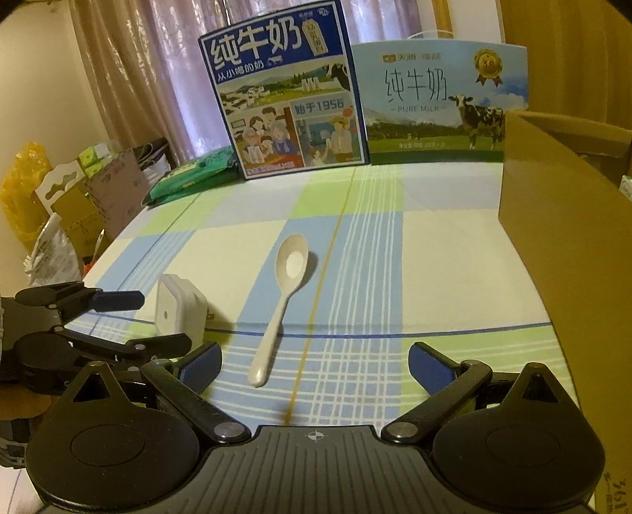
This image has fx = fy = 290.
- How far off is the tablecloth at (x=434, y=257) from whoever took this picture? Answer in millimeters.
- Approx. 272 mm.
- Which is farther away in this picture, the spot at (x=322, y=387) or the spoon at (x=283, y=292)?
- The spoon at (x=283, y=292).
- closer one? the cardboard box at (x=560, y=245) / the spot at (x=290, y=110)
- The cardboard box at (x=560, y=245).
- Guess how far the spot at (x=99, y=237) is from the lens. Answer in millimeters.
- Approx. 924 mm.
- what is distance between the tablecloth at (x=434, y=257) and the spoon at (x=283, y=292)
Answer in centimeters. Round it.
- Approx. 15 cm.
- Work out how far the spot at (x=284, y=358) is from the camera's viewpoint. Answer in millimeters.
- Approx. 227 mm.
